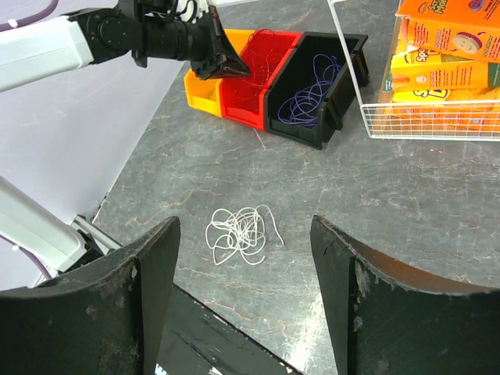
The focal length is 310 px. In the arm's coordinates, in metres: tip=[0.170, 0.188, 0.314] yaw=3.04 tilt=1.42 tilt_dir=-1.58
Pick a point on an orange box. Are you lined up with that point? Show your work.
Orange box: pixel (462, 29)
Spot straight below the gripper: (369, 304)
Offset right in the image: about 0.169 m
Offset up in the image: about 0.238 m
Image right, in the arm's axes = (cos(yaw), sin(yaw)) = (cos(3.04), sin(3.04)) = (-0.995, 0.101)
Image up, in the arm's axes = (-sin(yaw), cos(yaw)) = (-0.101, -0.995)
Move = offset right * image right + offset up * image up = 0.169 * (-0.995, 0.101) + 0.238 * (-0.101, -0.995) = (-0.192, -0.220) m
New position = tip + move = (0.170, 0.188) + (-0.192, -0.220) = (-0.022, -0.032) m
Length of the move = sqrt((-0.192)^2 + (-0.220)^2) = 0.292 m
Lined up (within 0.02 m)? 0.292 >= 0.02, so no
